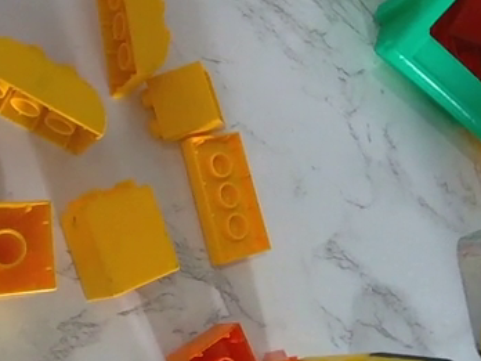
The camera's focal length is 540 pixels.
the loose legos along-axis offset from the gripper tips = 6 inches
